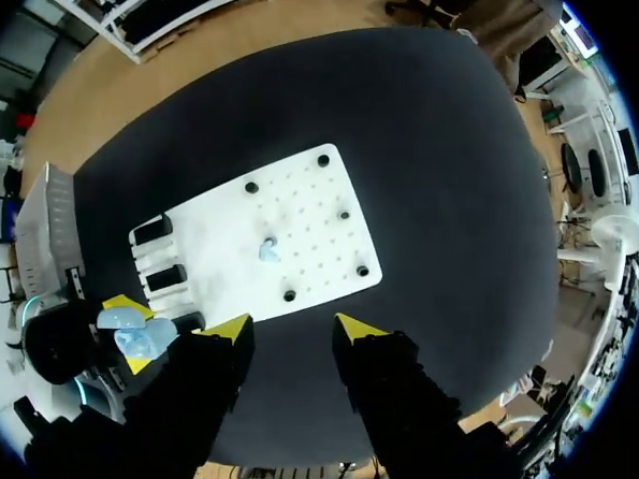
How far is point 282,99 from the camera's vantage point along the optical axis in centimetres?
23.5

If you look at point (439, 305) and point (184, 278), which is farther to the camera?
point (439, 305)

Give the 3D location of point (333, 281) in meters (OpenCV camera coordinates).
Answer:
(0.015, 0.045, 0.238)

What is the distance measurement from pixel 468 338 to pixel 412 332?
10.0 cm

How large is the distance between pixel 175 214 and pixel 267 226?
12.0 centimetres

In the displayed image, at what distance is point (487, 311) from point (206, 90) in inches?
19.53

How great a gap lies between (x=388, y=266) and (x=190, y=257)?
0.743 feet

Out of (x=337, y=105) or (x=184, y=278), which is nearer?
(x=184, y=278)

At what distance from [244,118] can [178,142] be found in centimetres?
9.5

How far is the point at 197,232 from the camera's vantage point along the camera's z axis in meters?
0.23

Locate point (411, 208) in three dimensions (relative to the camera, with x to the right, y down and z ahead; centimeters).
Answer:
(10.4, -3.4, 24.1)

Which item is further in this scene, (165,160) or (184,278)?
(165,160)

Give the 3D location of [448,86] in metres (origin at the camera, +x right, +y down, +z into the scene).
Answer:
(0.193, -0.219, 0.235)

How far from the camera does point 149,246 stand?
0.23 m

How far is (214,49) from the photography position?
209 millimetres

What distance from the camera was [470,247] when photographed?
24.2cm

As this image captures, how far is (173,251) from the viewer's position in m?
0.24

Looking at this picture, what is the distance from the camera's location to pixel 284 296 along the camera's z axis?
8.92 inches

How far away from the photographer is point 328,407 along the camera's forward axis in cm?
24.9

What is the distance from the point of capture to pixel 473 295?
24.4 cm

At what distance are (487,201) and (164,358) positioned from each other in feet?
1.66
